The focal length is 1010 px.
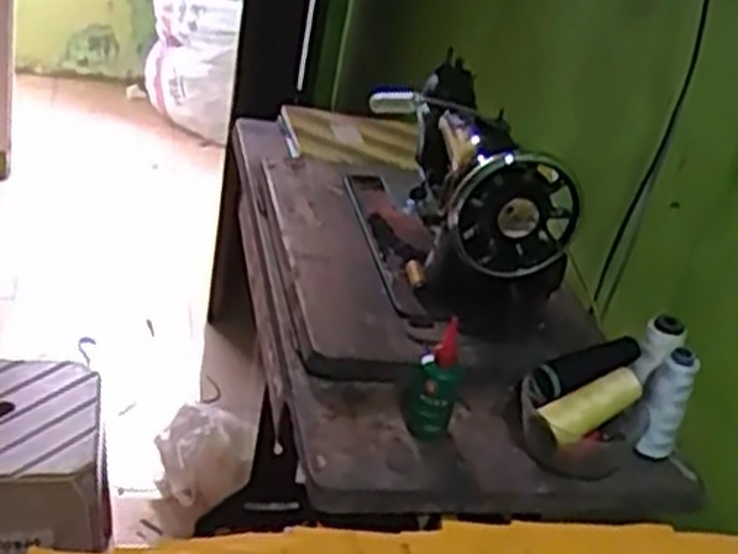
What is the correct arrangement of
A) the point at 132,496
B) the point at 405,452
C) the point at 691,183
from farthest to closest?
the point at 132,496, the point at 691,183, the point at 405,452

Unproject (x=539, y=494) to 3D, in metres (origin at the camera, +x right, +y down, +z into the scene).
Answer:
(0.156, 0.199, 0.912)

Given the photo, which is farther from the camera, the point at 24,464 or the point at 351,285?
the point at 24,464

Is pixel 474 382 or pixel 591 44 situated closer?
pixel 474 382

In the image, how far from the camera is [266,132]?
154.4cm

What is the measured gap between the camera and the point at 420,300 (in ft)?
3.798

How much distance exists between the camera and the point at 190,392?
2.814 metres

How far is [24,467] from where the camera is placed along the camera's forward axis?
4.431 feet

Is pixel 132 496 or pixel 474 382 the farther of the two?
pixel 132 496

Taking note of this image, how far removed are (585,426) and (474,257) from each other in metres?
0.218

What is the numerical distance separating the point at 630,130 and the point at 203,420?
98.3 centimetres

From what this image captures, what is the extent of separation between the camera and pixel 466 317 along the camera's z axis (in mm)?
1098

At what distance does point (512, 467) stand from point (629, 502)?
5.21 inches

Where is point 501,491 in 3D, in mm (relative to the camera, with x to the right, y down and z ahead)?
(121, 196, 911)

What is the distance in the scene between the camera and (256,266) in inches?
53.80

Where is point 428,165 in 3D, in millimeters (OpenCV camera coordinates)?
(85, -157, 1422)

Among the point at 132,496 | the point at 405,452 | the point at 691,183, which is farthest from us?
the point at 132,496

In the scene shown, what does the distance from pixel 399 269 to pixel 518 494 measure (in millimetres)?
392

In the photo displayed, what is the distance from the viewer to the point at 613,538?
33.44 inches

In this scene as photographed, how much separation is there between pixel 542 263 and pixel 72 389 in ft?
2.508

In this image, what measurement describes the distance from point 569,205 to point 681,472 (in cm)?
29.6

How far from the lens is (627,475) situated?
96.8 cm

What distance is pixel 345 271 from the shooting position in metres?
1.185
